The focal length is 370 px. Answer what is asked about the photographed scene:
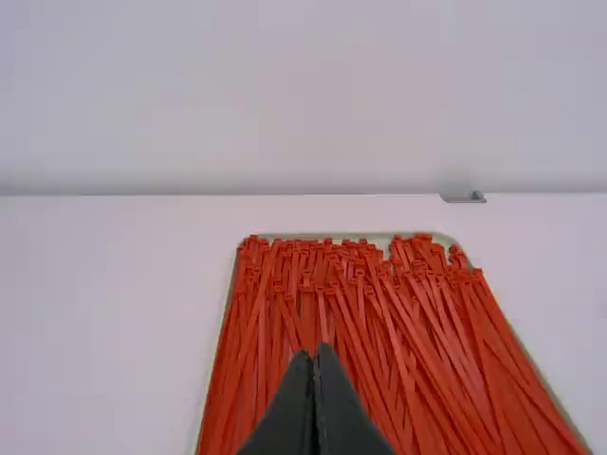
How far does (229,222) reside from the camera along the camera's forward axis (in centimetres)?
49.4

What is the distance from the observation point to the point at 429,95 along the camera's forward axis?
0.521m

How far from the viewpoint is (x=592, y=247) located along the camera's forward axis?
458 millimetres

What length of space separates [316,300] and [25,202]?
465 millimetres

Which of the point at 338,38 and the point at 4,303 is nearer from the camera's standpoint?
the point at 4,303

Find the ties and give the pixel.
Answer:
(379, 323)

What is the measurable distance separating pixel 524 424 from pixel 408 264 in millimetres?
185

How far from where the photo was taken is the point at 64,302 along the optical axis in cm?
36.1

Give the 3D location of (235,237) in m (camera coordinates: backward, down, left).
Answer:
(-0.464, 0.008, 0.095)

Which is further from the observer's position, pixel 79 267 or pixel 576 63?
pixel 576 63

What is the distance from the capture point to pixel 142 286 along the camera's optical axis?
0.384m

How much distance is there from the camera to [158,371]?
29.8 cm

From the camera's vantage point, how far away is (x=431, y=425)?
0.855ft

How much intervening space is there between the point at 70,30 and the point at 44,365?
40.4cm

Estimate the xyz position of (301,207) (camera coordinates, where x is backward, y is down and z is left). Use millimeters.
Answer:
(-535, -35, 15)

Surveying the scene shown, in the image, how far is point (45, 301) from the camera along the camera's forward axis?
14.26 inches

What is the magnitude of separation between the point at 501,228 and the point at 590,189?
0.249 m

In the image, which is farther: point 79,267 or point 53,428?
point 79,267
